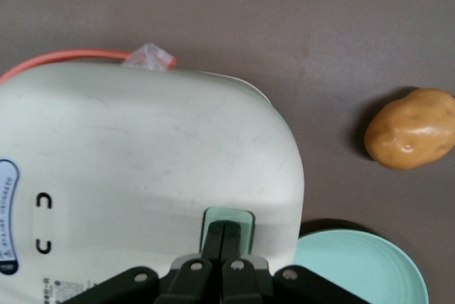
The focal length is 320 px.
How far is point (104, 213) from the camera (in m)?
0.155
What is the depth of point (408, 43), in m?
0.317
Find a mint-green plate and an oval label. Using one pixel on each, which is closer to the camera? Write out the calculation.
Mint-green plate: pixel (362, 262), depth ≈ 35.0 cm
Oval label: pixel (6, 172), depth ≈ 15.4 cm
Comparison: 15.4 < 35.0
Closer to the camera: oval label
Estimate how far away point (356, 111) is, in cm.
33.0
